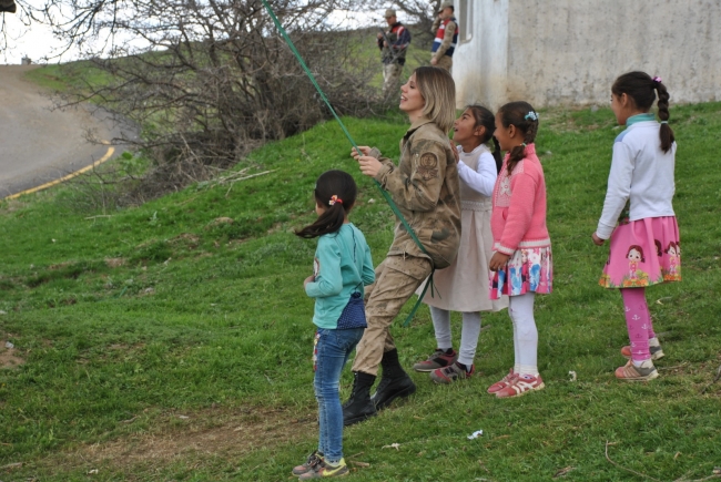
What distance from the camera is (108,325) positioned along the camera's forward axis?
714 cm

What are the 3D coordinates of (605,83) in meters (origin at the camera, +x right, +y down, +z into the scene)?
(4.05, -2.61, 13.77)

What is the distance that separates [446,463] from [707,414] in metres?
1.26

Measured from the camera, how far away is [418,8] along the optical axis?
2770 centimetres

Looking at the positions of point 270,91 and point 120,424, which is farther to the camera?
point 270,91

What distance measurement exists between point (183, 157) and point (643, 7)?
8590 millimetres

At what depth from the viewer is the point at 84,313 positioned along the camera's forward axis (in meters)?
8.05

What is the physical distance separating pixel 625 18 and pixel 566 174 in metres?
4.40

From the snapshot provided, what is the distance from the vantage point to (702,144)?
10656 mm

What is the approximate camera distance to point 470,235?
5.23 metres

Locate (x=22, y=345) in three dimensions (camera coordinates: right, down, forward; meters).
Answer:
(-2.66, 0.82, 6.56)

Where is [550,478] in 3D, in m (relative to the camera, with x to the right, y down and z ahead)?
(0.84, 1.05, 3.68)

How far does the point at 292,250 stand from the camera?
33.7 feet

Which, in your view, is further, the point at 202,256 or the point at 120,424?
the point at 202,256

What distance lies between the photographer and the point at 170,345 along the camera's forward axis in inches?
268

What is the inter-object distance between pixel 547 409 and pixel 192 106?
12402 mm

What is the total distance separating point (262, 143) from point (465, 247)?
10.8 m

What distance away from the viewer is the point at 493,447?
4145 millimetres

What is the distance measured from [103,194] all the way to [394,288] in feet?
37.4

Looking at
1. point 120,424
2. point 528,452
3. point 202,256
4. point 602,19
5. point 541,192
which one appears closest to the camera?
point 528,452

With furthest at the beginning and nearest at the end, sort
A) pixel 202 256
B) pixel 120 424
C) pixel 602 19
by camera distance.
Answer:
pixel 602 19 → pixel 202 256 → pixel 120 424

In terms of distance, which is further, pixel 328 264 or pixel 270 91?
pixel 270 91

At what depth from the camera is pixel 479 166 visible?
17.0 ft
